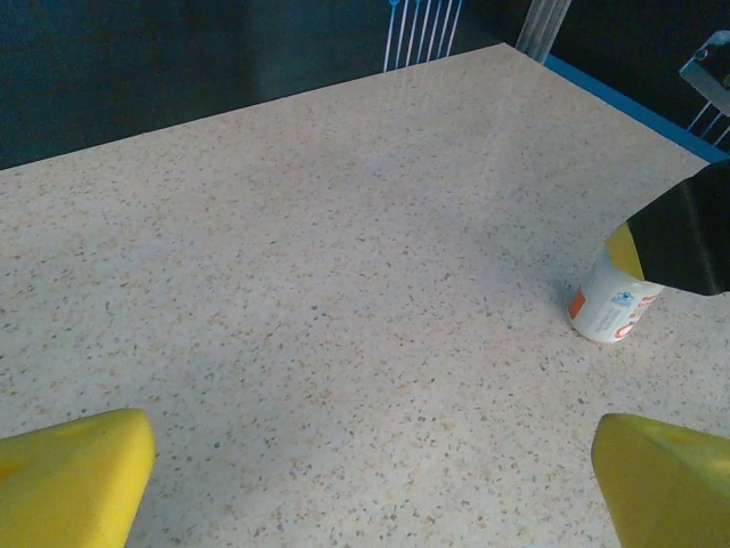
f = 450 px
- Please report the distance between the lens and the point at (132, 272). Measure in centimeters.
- 31.8 cm
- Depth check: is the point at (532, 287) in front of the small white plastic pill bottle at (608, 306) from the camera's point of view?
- No
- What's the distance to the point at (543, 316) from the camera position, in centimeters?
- 33.9 cm
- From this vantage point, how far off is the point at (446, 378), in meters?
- 0.296 m
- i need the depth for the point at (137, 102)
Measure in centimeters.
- 39.7 cm
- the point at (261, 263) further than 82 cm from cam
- No
